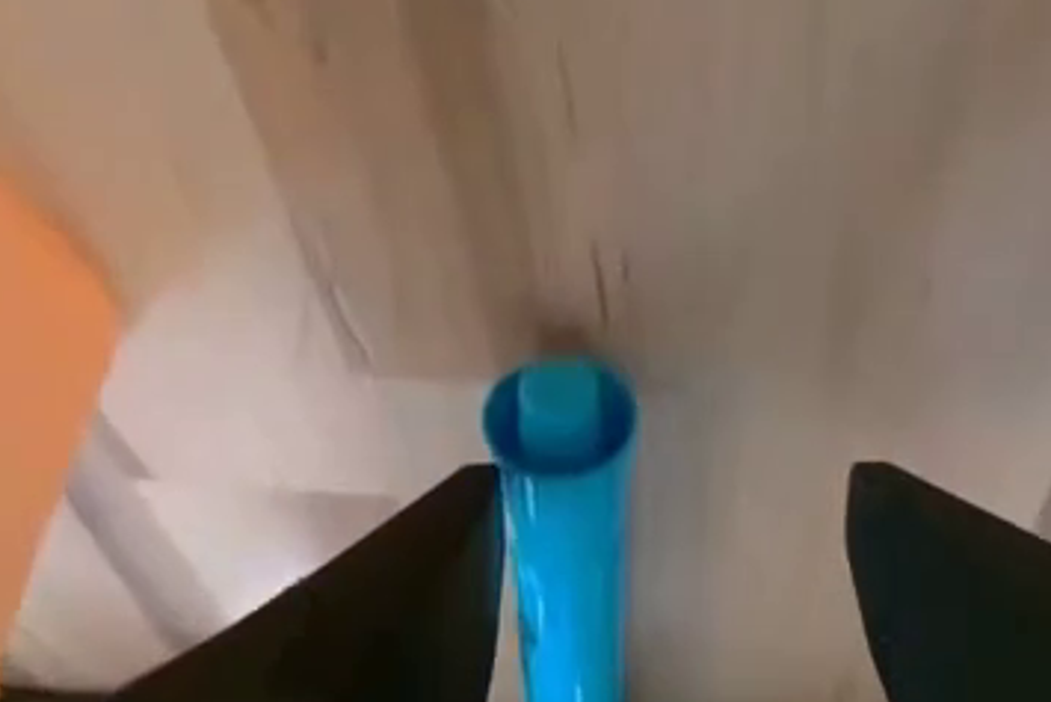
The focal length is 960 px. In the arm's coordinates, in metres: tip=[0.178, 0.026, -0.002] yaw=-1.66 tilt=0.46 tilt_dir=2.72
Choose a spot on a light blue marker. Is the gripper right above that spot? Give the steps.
Light blue marker: at (561, 410)
Going straight down, the gripper lands at: (700, 384)
Offset right in the image ~ -0.016 m
Offset up in the image ~ 0.009 m, after correcting for the viewing angle (in raw pixels, the point is below the landing spot)
Image right, in the arm's axes = (cos(yaw), sin(yaw)) = (cos(-1.66), sin(-1.66)) = (-0.089, -0.996)
Image up, in the arm's axes = (-sin(yaw), cos(yaw)) = (0.996, -0.089)
Move = offset right * image right + offset up * image up = -0.016 * (-0.089, -0.996) + 0.009 * (0.996, -0.089) = (0.010, 0.015) m
Goal = tip + move = (0.178, 0.026) + (0.010, 0.015) = (0.188, 0.041) m
Length of the move = sqrt(0.010**2 + 0.015**2) = 0.018 m
Lined up (within 0.02 m)? 0.018 < 0.02, so yes
